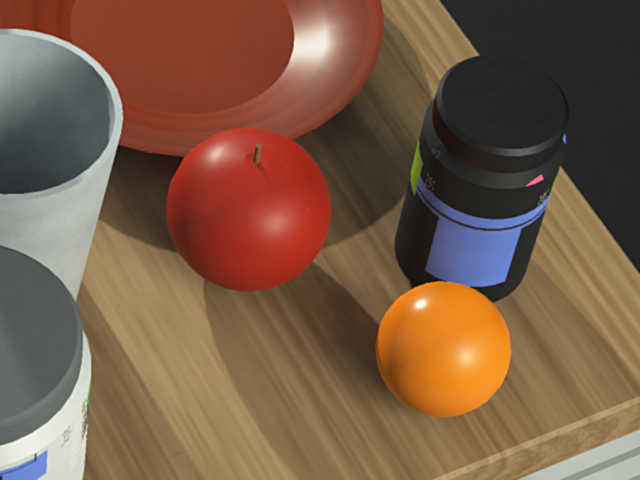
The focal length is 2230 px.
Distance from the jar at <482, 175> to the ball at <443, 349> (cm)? 7 cm.
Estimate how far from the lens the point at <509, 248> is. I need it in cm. 95 cm.
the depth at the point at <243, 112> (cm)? 103 cm.
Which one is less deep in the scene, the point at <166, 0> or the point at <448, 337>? The point at <448, 337>.
